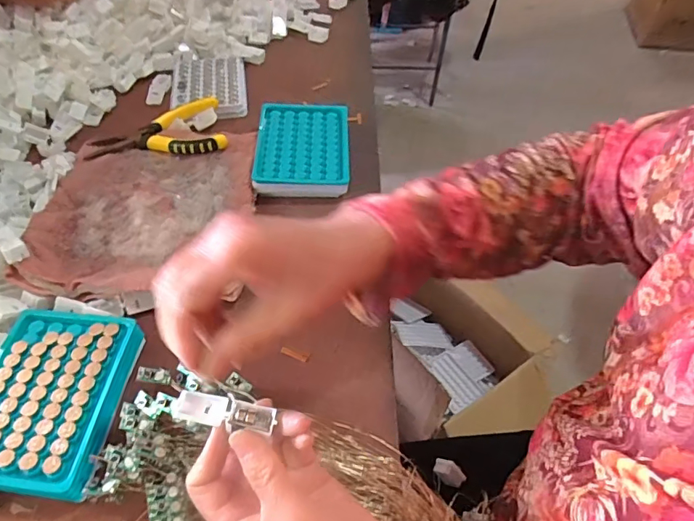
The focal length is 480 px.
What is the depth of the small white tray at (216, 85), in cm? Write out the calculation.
Edge pixels: (171, 88), (246, 89)
Real size across the line of sight ~ 9.5 cm
Size in the image = sqrt((246 - 171)**2 + (89 - 88)**2) = 75 px
Depth = focal length * real size / size in the image = 480 * 9.5 / 75 = 60.8 cm
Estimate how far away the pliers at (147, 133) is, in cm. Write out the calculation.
Edge pixels: (83, 158), (218, 101)
Real size across the line of sight ~ 16.3 cm
Size in the image = sqrt((218 - 83)**2 + (158 - 101)**2) = 147 px
Depth = focal length * real size / size in the image = 480 * 16.3 / 147 = 53.2 cm
